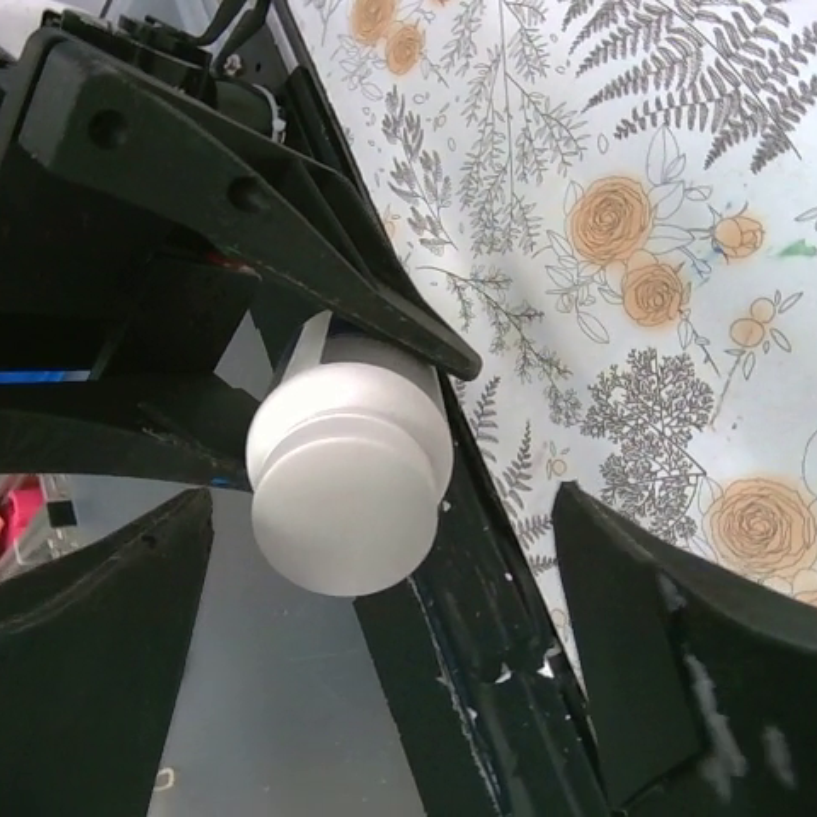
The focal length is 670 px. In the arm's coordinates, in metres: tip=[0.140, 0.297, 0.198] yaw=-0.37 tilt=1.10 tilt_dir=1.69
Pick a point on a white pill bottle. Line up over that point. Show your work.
White pill bottle: pixel (349, 446)
Where the gripper would land: (384, 501)
Error right in the image ≈ 0.006 m (as if seen from straight overhead; perspective puts the point's pixel left of the landing spot)
Error up in the image ≈ 0.012 m
Image right, in the arm's axes = (cos(yaw), sin(yaw)) = (cos(-0.37), sin(-0.37)) = (0.932, -0.362)
Image up, in the arm's axes = (-sin(yaw), cos(yaw)) = (0.362, 0.932)
Move = error right × image right + error up × image up = 0.006 × (0.932, -0.362) + 0.012 × (0.362, 0.932) = (0.010, 0.009) m
Goal = tip + move = (0.140, 0.297) + (0.010, 0.009) = (0.150, 0.306) m
Distance to move = √(0.010² + 0.009²) = 0.013 m
Lined up already (within 0.02 m)? 0.013 < 0.02, so yes
